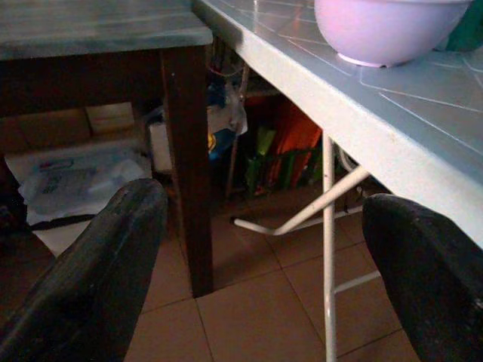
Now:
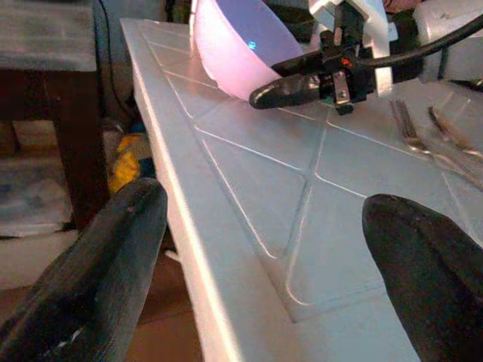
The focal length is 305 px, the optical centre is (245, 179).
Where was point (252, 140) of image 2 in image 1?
[426, 91]
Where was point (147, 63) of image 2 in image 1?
[261, 30]
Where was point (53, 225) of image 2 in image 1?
hidden
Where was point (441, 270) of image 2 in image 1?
on the gripper
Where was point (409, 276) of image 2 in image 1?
on the gripper
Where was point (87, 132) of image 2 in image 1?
[197, 106]
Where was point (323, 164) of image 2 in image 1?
out of view
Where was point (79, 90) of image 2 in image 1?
[195, 65]
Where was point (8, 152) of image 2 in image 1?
[86, 137]
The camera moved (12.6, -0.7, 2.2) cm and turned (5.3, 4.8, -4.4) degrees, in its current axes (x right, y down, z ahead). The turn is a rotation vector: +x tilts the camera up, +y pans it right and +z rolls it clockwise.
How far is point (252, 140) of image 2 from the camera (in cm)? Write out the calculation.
Match in image 1: (426, 91)
Lens distortion: small
Without the rotation = (426, 91) rotated by (-5.3, -4.8, 4.4) degrees = (395, 136)
Parallax in x = 395 - 252 = 143 px
Pixels from centre = 395 - 245 = 150 px
Depth = (focal length * move right - pixels from centre * move ahead) / parallax = (305 * 12.6 - 150 * 2.2) / 143 = (3843 - 330) / 143 = 3513 / 143 = 24.6 cm
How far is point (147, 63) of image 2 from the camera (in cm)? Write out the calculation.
Match in image 1: (261, 30)
Lens distortion: small
Without the rotation = (261, 30) rotated by (-5.3, -4.8, 4.4) degrees = (245, 64)
Parallax in x = 245 - 147 = 98 px
Pixels from centre = 245 - 245 = 0 px
Depth = (focal length * move right - pixels from centre * move ahead) / parallax = (305 * 12.6 - 0 * 2.2) / 98 = (3843 - 0) / 98 = 3843 / 98 = 39.2 cm
